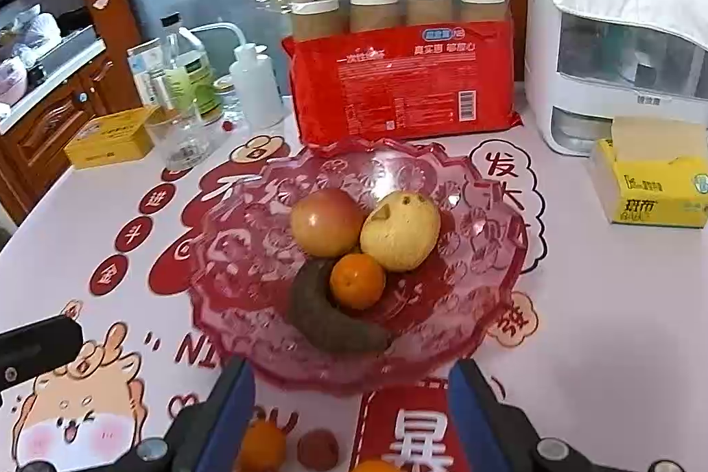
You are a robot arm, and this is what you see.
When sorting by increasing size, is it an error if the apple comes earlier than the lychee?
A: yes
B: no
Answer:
A
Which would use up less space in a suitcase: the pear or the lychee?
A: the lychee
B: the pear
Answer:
A
